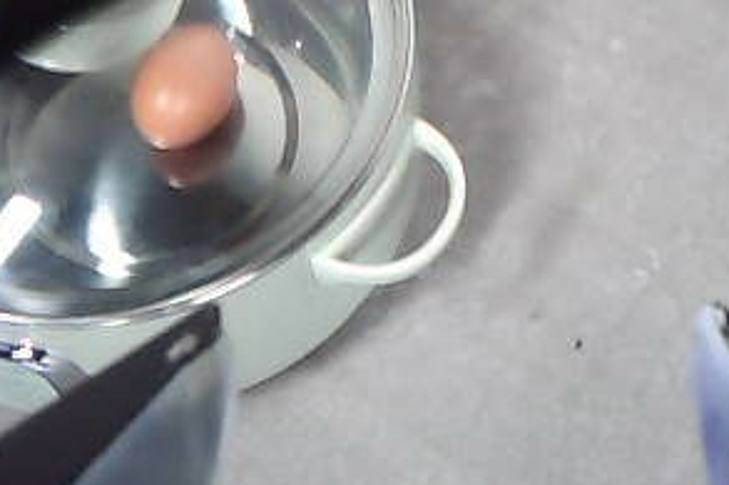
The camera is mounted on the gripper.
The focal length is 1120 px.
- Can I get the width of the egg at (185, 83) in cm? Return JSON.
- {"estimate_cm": 4.3}
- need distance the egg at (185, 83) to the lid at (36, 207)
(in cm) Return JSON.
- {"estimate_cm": 9.8}
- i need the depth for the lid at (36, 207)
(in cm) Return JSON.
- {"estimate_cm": 51.0}
